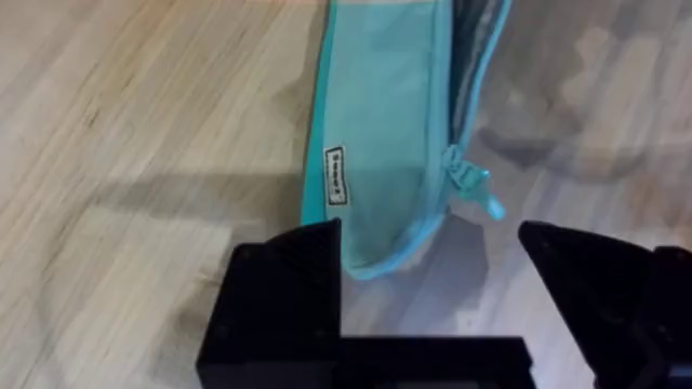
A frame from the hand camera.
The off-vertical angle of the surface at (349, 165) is 38 degrees.
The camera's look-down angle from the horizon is 76 degrees.
